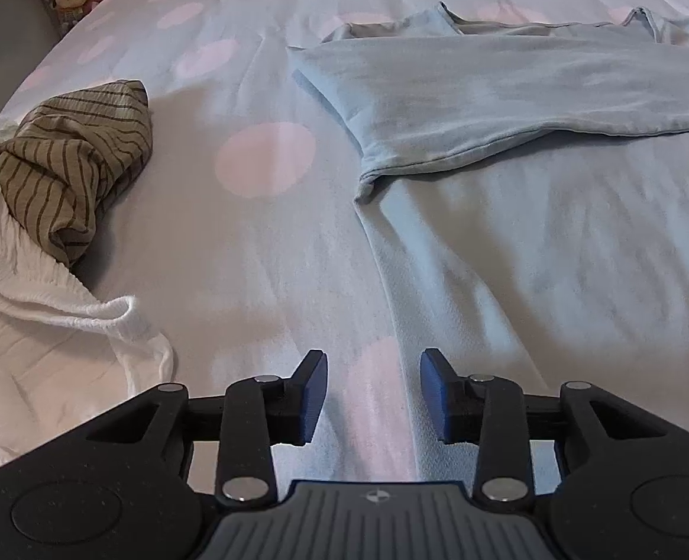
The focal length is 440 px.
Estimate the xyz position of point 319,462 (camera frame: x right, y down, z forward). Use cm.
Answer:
(-1.1, 7.6, 17.4)

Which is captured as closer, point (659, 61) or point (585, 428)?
point (585, 428)

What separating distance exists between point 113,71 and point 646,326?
55.7 cm

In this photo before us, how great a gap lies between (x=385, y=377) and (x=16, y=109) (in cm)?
64.1

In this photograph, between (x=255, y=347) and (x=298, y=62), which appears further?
(x=298, y=62)

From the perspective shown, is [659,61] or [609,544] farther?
[659,61]

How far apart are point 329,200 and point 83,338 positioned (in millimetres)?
163

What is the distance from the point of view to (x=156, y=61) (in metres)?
0.41

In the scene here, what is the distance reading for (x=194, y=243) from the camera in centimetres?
25.1

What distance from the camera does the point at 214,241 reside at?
24.8cm

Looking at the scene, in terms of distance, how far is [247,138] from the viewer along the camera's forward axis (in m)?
0.29

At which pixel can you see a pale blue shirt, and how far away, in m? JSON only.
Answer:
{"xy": [540, 97], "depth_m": 0.265}

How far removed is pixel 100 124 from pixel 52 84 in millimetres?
315

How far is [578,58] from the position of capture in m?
0.29

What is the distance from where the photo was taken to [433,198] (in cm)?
23.2

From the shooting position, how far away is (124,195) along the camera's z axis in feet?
0.96

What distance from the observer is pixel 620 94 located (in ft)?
0.85

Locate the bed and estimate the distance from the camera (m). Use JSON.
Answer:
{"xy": [268, 239], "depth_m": 0.242}

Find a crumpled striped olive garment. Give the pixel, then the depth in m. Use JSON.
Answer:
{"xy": [73, 168], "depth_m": 0.241}

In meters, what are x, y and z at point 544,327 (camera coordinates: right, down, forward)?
(0.089, 0.022, 0.184)
